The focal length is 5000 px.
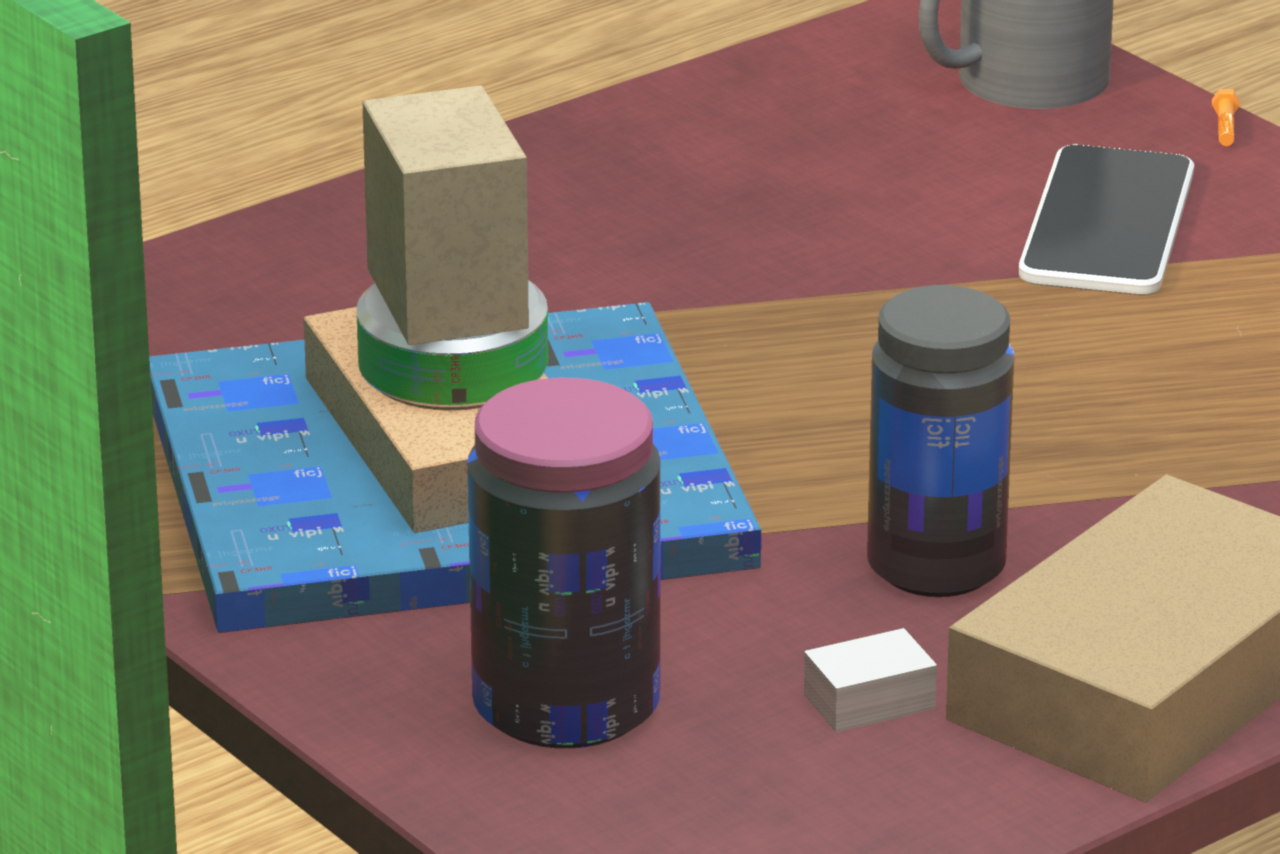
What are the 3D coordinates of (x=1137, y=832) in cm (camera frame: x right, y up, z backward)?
(20.1, -16.4, -202.1)

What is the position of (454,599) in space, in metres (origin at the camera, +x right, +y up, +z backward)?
(-0.080, -0.075, -2.164)

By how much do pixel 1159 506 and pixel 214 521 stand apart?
0.411 meters

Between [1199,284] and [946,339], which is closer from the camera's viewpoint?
[946,339]

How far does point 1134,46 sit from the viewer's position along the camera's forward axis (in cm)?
417.7

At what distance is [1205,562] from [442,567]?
1.073 ft

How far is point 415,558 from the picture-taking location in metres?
2.160

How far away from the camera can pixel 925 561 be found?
2.157 m

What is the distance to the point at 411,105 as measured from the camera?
2199 millimetres

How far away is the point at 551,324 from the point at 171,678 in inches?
11.99

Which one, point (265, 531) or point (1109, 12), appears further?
point (1109, 12)

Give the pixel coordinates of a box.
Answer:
(1130, 641)

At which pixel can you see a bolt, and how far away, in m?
(1226, 114), 2.568 m

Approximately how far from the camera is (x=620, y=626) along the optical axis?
204.0cm

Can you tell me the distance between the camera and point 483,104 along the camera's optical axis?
2.200 meters

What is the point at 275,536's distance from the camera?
7.140ft

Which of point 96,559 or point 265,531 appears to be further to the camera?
point 265,531

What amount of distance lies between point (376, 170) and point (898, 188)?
404 millimetres

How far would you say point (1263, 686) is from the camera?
6.834ft
